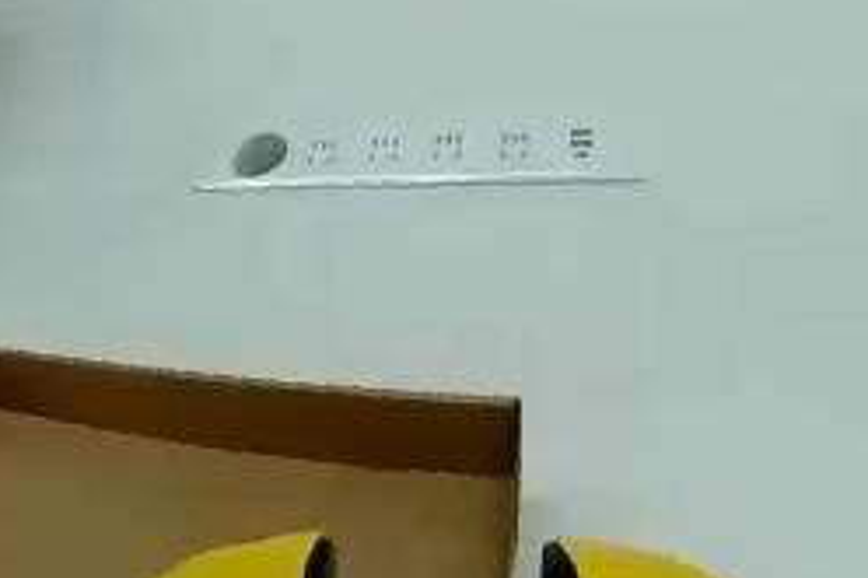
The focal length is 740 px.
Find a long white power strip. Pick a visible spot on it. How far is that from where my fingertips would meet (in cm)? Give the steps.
Where the fingertips would meet: pixel (470, 514), depth ≈ 12.8 cm
Long white power strip: pixel (519, 155), depth ≈ 45.7 cm
Ahead = object depth - fingertip depth = 45.7 - 12.8 = 32.9 cm
Right of the fingertips ≈ 5.8 cm
Down from the fingertips ≈ -9.1 cm
Straight-line distance = √(ahead² + right² + down²) = √(32.9² + 5.8² + (-9.1)²) = 34.6 cm
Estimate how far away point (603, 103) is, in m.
0.476
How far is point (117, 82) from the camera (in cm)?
59.6
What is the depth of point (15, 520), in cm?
27.9
